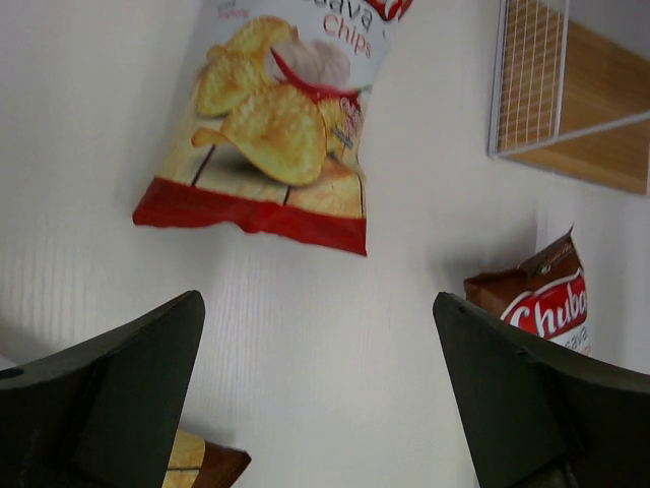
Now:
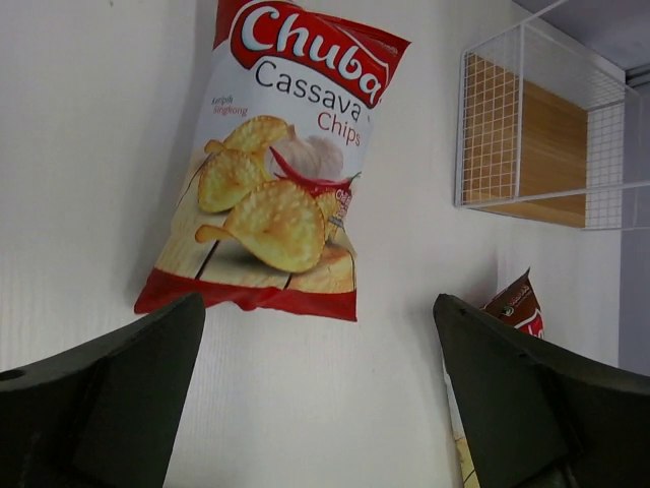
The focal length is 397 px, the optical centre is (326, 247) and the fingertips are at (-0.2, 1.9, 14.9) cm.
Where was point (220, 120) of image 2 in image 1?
[224, 24]
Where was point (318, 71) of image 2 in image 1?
out of view
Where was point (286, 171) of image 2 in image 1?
[287, 74]
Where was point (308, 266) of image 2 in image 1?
[308, 179]
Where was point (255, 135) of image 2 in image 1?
[255, 36]
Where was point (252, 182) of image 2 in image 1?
[251, 85]
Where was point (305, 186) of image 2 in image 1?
[307, 91]
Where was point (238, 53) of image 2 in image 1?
out of view
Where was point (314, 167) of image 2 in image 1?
[317, 71]
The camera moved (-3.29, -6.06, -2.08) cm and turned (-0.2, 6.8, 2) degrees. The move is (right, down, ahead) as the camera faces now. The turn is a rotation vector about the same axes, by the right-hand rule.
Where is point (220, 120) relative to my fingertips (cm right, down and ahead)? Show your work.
Match in image 1: (224, 24)
Lens distortion: small
Corrected for the turn = (224, 24) rotated by (0.2, -6.8, -2) degrees = (163, 18)
Disparity in y = 18 − 120 = -102 px
Pixels from centre = 18 − 247 = -229 px
Depth = (focal length × move down − pixels from centre × move ahead) ÷ disparity = (397 × (-6.06) − (-229) × (-2.08)) ÷ (-102) = (-2405.82 − 476.32) ÷ (-102) = -2882.14 ÷ (-102) = 28.3 cm
Right of the camera = (x − centre x) × depth ÷ focal length = (220 − 326) × 28.3 ÷ 397 = -7.6 cm
Down from the camera = (y − centre y) × depth ÷ focal length = (120 − 247) × 28.3 ÷ 397 = -9.1 cm
Offset = (right, down, depth) − fingertips = (-7.6, -9.1, 28.3) − (-0.2, 1.9, 14.9) = (-7.4, -11.0, 13.4) cm
Between the fingers? no
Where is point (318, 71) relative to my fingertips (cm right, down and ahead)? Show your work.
Match in image 1: out of view, so can't triangulate
Estimated depth ≈ 28.6 cm
Right of the camera = (x − centre x) × depth ÷ focal length = (318 − 326) × 28.6 ÷ 397 = -0.6 cm
Down from the camera = (y − centre y) × depth ÷ focal length = (71 − 247) × 28.6 ÷ 397 = -12.7 cm
Offset = (right, down, depth) − fingertips = (-0.6, -12.7, 28.6) − (-0.2, 1.9, 14.9) = (-0.4, -14.6, 13.7) cm
Between the fingers? no
